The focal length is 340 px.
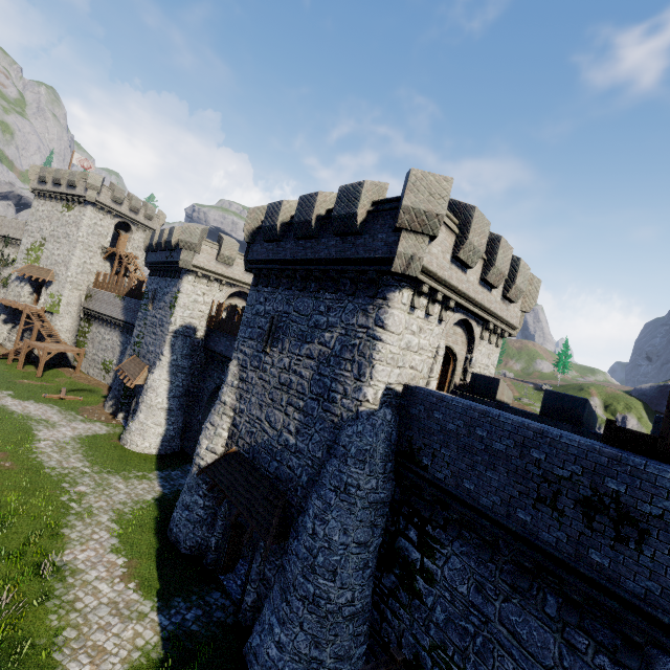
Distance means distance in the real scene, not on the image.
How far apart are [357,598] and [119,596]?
9.27 m

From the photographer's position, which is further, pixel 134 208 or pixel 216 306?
pixel 134 208

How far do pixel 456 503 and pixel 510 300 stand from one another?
10.2 metres

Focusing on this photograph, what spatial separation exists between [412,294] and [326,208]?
5419 mm

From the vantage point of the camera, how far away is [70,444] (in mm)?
23094

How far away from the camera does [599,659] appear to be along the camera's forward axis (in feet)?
22.3

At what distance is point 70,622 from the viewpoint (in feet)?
36.8

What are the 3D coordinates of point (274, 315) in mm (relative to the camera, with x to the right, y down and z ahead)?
(-2795, -899, 15555)

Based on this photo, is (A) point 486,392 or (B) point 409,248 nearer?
(B) point 409,248

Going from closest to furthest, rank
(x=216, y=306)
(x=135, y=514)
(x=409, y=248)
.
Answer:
(x=409, y=248) < (x=135, y=514) < (x=216, y=306)

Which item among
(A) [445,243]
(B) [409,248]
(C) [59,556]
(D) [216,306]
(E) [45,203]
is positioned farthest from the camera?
(E) [45,203]

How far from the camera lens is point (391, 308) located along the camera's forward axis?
1116 cm

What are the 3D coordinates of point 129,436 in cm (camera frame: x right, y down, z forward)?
(-1522, 747, 2478)

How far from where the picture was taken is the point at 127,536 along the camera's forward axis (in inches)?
622

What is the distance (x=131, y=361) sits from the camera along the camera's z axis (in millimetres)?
29266

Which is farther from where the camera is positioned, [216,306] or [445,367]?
[216,306]

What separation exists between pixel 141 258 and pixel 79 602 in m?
46.0

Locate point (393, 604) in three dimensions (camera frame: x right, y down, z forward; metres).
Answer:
(1.90, 8.79, 10.93)

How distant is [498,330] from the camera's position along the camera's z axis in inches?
637

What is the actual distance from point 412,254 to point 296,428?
25.6ft

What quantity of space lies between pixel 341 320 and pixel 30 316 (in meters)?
43.7

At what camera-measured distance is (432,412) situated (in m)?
10.7

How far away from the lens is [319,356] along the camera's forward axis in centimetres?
1302
